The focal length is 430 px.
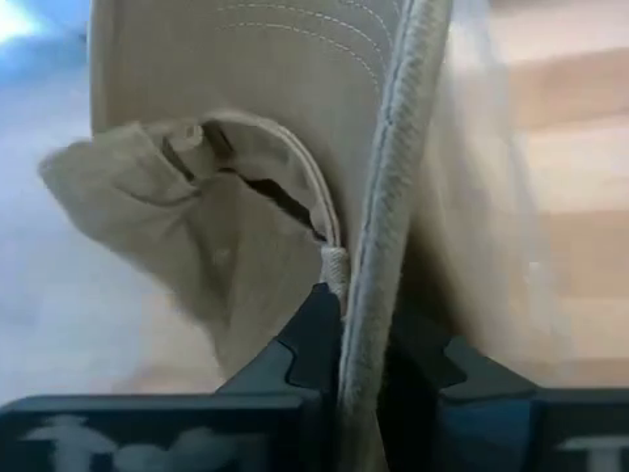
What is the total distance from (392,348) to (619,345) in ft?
0.61

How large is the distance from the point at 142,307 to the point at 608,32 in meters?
0.32

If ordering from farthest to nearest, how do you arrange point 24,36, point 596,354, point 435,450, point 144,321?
1. point 24,36
2. point 144,321
3. point 596,354
4. point 435,450

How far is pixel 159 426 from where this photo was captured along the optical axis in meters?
0.03

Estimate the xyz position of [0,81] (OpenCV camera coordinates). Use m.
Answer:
(-0.274, -0.135, 0.371)

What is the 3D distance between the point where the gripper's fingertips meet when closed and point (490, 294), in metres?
0.14

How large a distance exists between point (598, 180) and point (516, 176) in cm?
3.9

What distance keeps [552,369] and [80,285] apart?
12.02 inches

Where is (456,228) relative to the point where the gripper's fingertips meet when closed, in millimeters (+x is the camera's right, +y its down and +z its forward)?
(65, -23, 120)

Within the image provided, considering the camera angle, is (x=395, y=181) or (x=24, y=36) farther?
(x=24, y=36)

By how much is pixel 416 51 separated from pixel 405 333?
49 mm

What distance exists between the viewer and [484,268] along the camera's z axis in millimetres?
223

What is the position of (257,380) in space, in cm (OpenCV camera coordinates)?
(-0.8, 2.1, 6.2)

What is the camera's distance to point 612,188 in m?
0.21

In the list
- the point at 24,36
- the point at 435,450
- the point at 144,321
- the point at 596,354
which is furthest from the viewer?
the point at 24,36

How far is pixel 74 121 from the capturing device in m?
0.34

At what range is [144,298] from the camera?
0.29 meters

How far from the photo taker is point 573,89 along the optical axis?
22.4 centimetres

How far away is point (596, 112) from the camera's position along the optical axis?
0.22 meters

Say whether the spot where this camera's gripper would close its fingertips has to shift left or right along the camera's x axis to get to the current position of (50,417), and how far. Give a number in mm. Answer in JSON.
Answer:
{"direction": "left", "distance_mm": 33}

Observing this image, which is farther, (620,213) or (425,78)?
(620,213)

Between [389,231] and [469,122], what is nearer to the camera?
[389,231]

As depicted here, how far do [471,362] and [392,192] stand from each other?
0.099 ft

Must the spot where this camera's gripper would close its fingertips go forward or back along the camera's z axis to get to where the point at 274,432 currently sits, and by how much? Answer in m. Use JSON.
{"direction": "back", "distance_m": 0.074}

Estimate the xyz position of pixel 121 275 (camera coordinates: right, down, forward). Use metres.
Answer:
(-0.135, 0.028, 0.298)

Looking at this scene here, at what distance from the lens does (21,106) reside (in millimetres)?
358

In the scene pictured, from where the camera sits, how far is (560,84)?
22.6 centimetres
